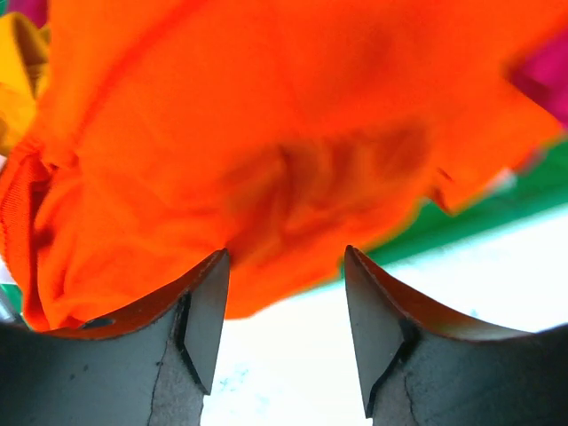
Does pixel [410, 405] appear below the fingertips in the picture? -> Yes.
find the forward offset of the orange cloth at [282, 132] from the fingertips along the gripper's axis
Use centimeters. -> Approximately 4.4cm.
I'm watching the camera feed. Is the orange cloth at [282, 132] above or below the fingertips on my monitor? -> In the 2D image, the orange cloth at [282, 132] is above the fingertips.
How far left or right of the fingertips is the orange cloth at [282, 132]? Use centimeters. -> Maybe 0.1cm to the left.
